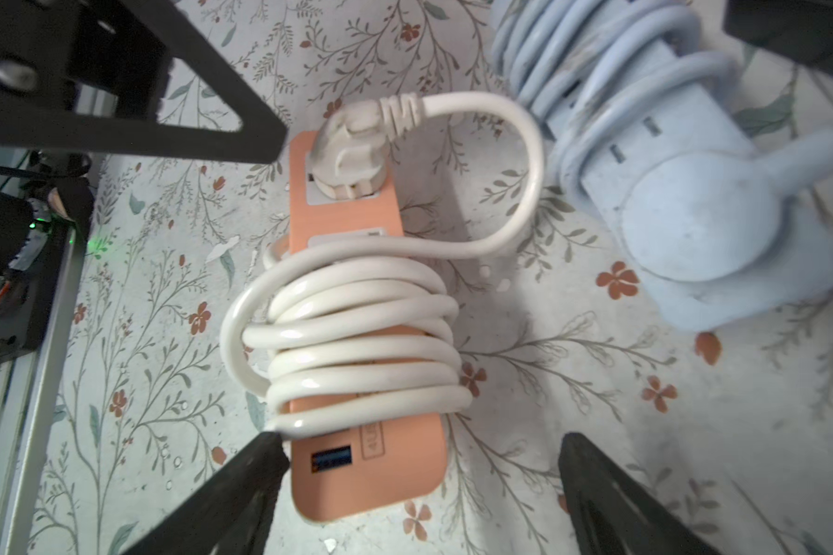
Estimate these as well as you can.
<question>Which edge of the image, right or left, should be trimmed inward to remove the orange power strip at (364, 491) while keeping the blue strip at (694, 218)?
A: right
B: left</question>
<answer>B</answer>
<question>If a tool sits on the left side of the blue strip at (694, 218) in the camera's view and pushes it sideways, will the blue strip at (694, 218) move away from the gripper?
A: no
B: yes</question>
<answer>B</answer>
